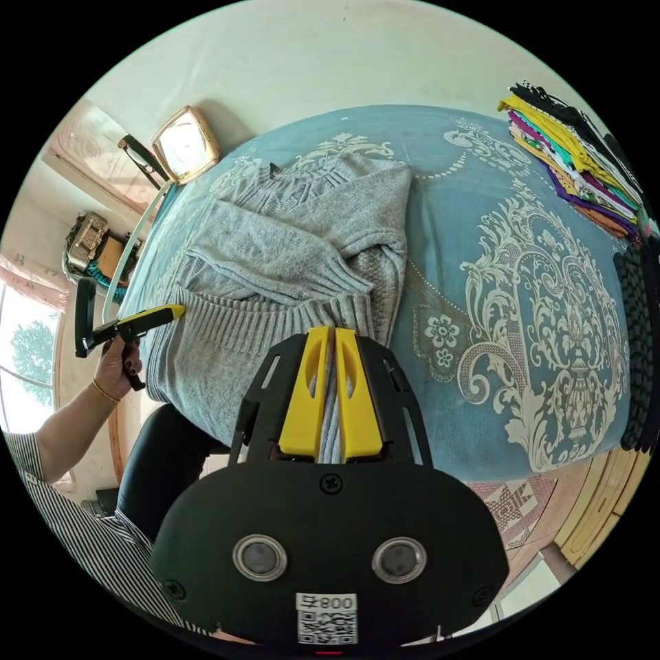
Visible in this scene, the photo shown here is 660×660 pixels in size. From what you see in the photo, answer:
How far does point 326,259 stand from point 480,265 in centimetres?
19.7

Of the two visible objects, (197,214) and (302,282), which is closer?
(302,282)

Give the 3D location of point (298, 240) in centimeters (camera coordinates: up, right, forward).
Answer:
(12.9, -4.5, 24.3)

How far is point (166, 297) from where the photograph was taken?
395mm

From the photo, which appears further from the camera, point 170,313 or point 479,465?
point 170,313

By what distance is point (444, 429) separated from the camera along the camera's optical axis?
6.29 inches

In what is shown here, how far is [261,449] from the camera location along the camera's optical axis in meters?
0.056

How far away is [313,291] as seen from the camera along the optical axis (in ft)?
0.737

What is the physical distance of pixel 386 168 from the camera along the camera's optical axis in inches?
10.07

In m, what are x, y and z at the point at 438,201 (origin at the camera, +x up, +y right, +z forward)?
(0.204, 0.166, 0.226)

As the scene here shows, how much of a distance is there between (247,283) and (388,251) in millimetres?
198

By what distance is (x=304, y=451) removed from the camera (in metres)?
0.059

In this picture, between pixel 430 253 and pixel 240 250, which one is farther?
pixel 240 250

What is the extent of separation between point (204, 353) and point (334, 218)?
0.937 feet

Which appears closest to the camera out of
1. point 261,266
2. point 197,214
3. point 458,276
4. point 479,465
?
point 479,465

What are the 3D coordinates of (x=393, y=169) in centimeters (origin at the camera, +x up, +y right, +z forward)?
(27.0, 10.2, 23.5)

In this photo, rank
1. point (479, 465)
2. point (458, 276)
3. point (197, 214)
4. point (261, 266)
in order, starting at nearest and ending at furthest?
1. point (479, 465)
2. point (458, 276)
3. point (261, 266)
4. point (197, 214)

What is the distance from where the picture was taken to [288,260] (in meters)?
0.239

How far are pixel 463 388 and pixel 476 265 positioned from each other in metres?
0.153

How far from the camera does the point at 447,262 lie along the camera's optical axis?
0.205 meters

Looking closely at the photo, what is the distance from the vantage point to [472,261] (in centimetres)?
19.4

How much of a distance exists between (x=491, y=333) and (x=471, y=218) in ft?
0.562

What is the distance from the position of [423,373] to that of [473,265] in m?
0.152
